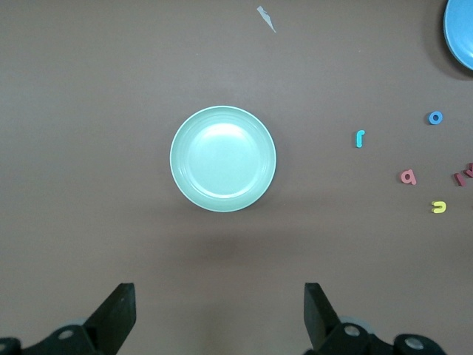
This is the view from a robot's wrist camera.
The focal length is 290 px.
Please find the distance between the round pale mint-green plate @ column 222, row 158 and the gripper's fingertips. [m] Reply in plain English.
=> 0.400 m.
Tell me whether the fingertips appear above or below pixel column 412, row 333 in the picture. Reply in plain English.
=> The fingertips appear above pixel column 412, row 333 in the picture.
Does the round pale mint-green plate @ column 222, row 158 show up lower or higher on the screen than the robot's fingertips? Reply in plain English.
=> The round pale mint-green plate @ column 222, row 158 is higher in the photo.
